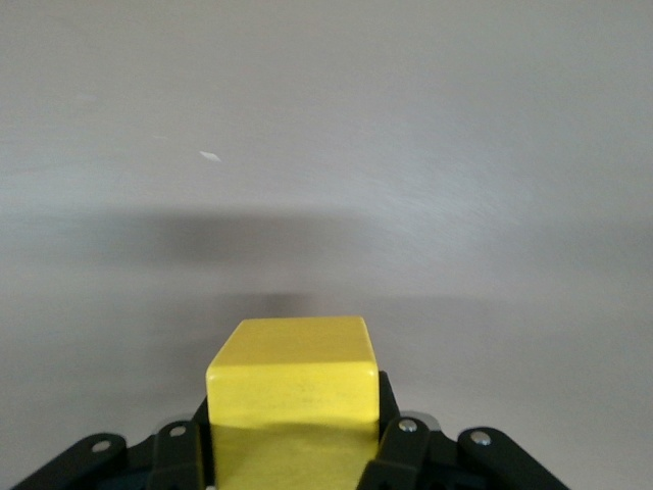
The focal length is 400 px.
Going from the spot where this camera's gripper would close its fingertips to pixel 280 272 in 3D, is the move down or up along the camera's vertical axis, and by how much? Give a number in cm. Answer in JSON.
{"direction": "up", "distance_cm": 4.5}

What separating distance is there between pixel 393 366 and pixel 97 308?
18.2 centimetres

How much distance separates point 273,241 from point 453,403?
0.487 ft

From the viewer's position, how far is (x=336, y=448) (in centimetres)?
11.7

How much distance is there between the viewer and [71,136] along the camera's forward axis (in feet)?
0.749

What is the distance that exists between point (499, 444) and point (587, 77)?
0.735 feet

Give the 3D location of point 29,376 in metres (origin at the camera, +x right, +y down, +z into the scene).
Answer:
(-0.182, 0.079, 0.238)

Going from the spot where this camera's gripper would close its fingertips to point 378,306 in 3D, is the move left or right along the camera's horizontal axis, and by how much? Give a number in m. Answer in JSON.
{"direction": "right", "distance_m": 0.040}

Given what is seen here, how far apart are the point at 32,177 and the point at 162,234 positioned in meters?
0.083

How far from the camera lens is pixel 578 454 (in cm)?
24.5

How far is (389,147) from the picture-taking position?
0.232 meters

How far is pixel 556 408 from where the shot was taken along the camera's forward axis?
0.799 ft

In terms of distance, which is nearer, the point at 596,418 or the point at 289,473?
the point at 289,473

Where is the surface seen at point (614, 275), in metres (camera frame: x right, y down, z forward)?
(0.174, 0.017, 0.238)

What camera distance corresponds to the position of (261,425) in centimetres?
11.5

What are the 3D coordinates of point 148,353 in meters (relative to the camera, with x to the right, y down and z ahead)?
(-0.109, 0.065, 0.238)

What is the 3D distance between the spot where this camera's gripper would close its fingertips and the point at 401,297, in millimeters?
96

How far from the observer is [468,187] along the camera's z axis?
0.234 m

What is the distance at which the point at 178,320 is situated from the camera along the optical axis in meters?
0.237

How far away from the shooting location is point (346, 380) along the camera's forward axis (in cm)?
11.4

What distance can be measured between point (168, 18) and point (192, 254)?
0.136 m

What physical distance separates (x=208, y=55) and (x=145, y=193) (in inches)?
3.46

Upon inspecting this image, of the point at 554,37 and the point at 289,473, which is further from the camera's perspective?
the point at 554,37

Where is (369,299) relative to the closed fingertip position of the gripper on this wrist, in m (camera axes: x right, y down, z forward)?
(0.035, -0.028, 0.074)

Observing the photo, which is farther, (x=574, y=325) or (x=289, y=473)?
(x=574, y=325)
